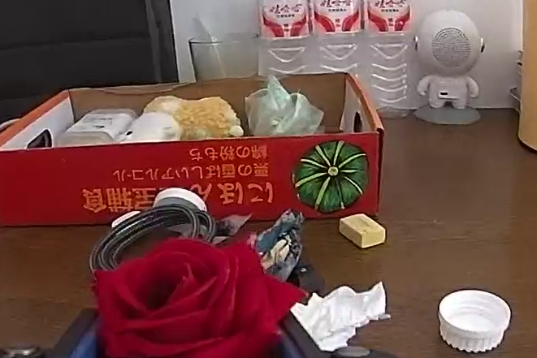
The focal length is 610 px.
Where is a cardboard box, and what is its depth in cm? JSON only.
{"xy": [38, 183], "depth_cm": 48.9}
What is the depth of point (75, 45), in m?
0.688
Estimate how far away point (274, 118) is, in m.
0.608
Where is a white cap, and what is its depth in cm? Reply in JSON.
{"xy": [471, 319], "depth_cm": 29.7}
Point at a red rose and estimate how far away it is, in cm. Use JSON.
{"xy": [192, 315], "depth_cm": 12.2}
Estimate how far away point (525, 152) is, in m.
0.557
